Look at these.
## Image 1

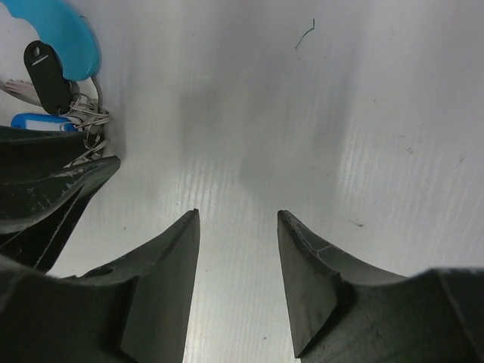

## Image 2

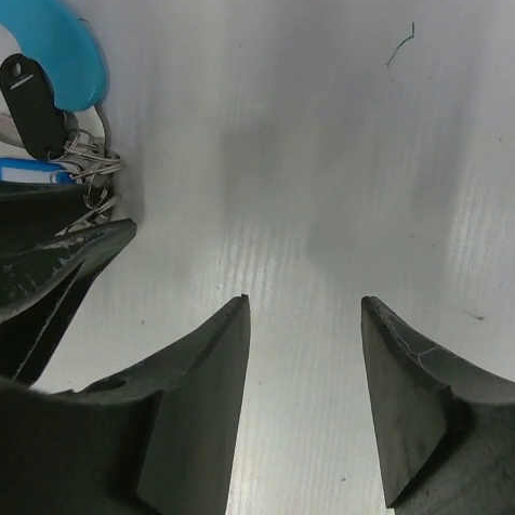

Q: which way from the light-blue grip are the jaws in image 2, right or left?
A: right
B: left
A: A
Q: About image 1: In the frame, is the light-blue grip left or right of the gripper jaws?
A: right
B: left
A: B
